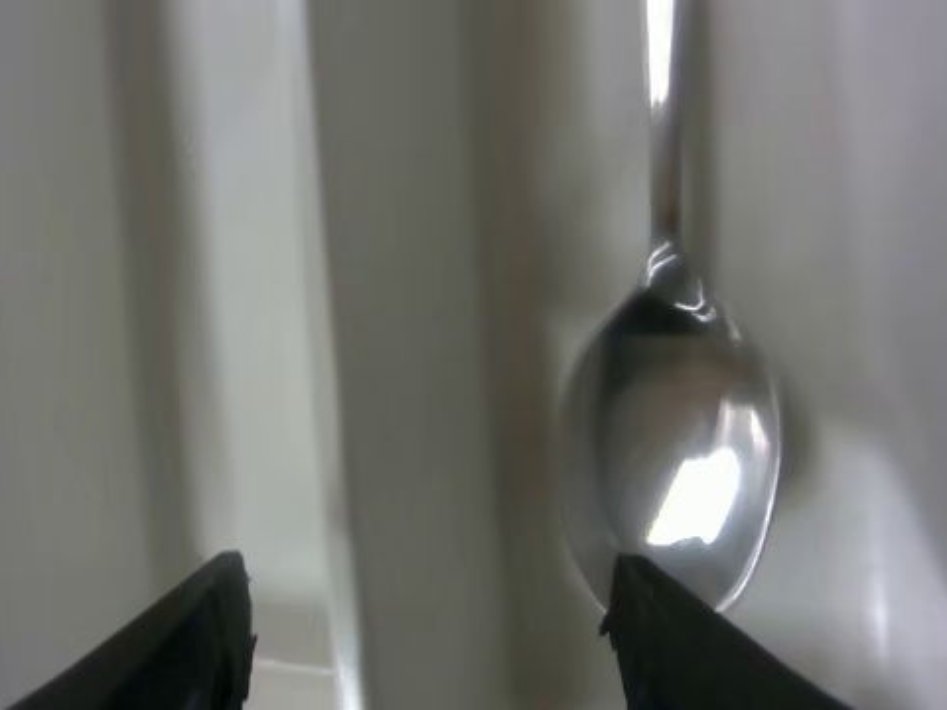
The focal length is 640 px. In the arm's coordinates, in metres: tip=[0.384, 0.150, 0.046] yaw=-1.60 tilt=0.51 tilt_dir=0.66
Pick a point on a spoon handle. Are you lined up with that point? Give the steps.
Spoon handle: at (675, 40)
Going straight down, the gripper lands at: (504, 499)
Gap right in the picture ≈ 0.034 m
Gap up in the picture ≈ 0.097 m
Picture right, in the arm's axes = (cos(yaw), sin(yaw)) = (cos(-1.60), sin(-1.60)) = (-0.029, -1.000)
Picture up, in the arm's axes = (-sin(yaw), cos(yaw)) = (1.000, -0.029)
Move = gap right × picture right + gap up × picture up = 0.034 × (-0.029, -1.000) + 0.097 × (1.000, -0.029) = (0.096, -0.037) m
New position = tip + move = (0.384, 0.150) + (0.096, -0.037) = (0.480, 0.113) m
Distance to move = √(0.096² + (-0.037)²) = 0.103 m
Lined up (within 0.02 m)? 0.103 ≥ 0.02, so no
